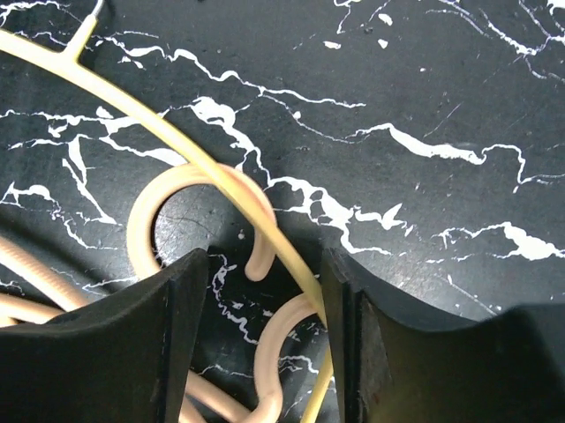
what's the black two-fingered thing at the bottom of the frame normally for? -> It's a gripper, used for grasping and picking up objects.
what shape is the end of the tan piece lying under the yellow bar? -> curved round like a hook
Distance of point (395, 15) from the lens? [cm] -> 16.3 centimeters
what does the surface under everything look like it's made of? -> It looks like black marble with white veins, or a printed imitation of it.
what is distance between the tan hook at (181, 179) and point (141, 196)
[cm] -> 1.9 centimeters
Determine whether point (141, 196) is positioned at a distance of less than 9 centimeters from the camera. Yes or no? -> no
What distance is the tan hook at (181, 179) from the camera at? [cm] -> 15.5 centimeters
